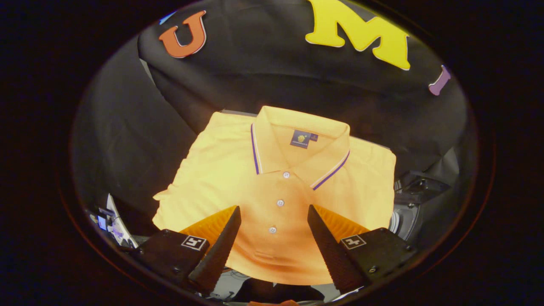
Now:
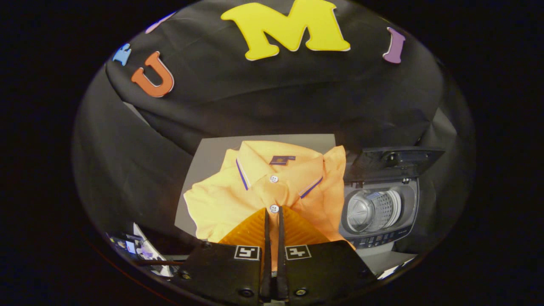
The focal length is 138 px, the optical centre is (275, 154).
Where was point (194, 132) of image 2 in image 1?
[201, 103]
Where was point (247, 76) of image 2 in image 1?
[293, 58]
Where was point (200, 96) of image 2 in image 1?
[229, 65]
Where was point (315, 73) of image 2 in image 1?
[360, 77]
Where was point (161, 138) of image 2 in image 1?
[165, 103]
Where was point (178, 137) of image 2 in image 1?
[183, 107]
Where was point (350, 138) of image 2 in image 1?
hidden
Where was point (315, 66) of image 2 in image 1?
[363, 71]
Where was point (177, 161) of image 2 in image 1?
[174, 132]
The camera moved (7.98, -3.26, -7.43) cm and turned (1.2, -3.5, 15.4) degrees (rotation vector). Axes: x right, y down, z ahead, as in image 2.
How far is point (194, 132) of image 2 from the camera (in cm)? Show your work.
Same point in image 1: (201, 103)
Lens distortion: too large to triangulate
Depth ≈ 76.9 cm
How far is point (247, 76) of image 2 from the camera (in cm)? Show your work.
Same point in image 1: (293, 58)
Lens distortion: too large to triangulate
Depth ≈ 41.6 cm
